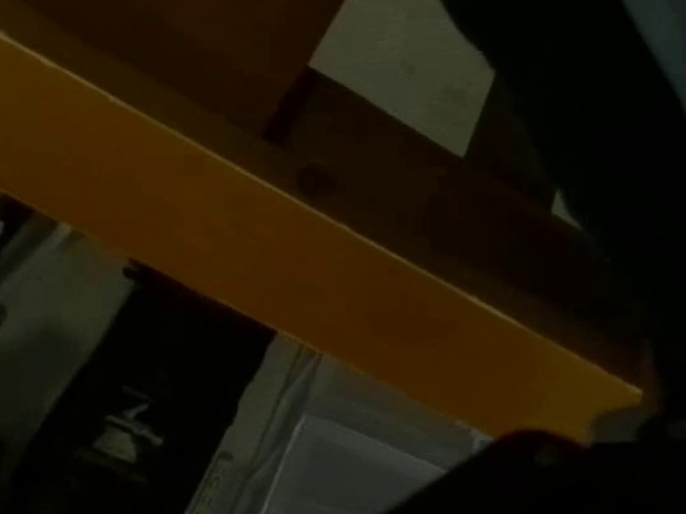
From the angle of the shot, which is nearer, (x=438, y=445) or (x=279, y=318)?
(x=279, y=318)

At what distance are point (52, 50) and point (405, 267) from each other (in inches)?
4.10

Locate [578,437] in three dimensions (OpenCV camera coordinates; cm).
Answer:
(7.6, 5.9, 29.5)

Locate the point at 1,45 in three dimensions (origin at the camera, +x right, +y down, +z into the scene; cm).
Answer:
(-8.2, -5.2, 25.6)

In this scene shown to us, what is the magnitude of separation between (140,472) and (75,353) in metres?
0.28

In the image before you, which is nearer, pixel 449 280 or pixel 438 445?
pixel 449 280

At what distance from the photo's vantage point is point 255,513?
1.43m

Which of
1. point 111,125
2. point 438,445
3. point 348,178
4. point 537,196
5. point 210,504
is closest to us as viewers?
point 111,125

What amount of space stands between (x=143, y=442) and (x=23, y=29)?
1.40 metres

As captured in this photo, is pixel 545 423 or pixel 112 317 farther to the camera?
pixel 112 317

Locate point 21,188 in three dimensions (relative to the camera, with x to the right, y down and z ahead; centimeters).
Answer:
(-9.0, -1.9, 29.5)

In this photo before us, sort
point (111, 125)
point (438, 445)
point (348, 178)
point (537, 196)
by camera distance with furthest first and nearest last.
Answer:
point (438, 445), point (537, 196), point (348, 178), point (111, 125)

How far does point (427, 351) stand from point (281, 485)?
3.894 feet

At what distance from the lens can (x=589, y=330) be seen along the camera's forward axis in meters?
0.28

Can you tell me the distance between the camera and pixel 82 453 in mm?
1574

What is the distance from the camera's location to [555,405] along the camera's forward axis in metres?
0.29

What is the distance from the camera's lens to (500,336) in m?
0.27

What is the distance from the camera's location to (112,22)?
28.4 cm

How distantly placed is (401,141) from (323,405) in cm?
120.8

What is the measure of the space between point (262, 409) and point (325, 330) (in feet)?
4.96

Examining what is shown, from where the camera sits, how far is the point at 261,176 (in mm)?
261

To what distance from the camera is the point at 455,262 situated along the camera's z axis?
270mm

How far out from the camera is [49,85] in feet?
0.85
